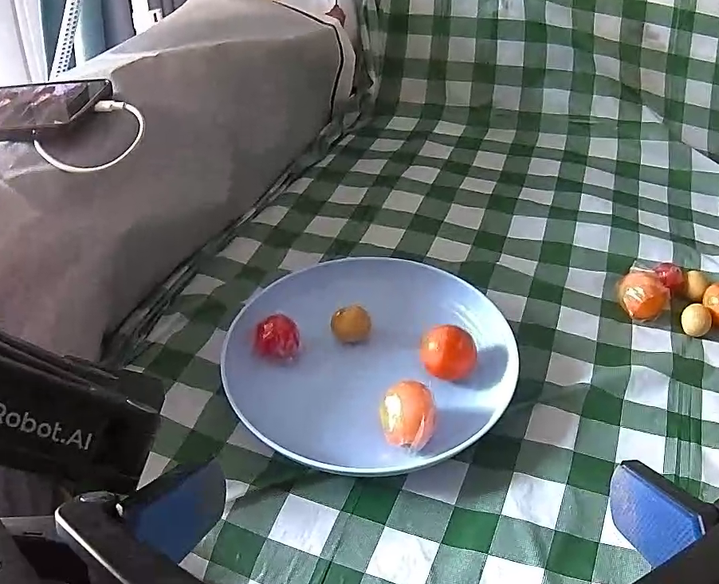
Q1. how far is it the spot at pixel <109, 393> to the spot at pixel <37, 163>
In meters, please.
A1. 0.311 m.

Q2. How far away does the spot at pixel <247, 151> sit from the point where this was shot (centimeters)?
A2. 52.2 cm.

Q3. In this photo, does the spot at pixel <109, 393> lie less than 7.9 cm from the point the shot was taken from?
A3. Nope.

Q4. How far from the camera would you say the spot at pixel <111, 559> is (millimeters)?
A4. 70 mm.

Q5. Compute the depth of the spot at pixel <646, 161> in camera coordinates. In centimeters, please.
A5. 59.5 cm.

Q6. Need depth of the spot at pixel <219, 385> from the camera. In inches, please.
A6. 15.7 in.

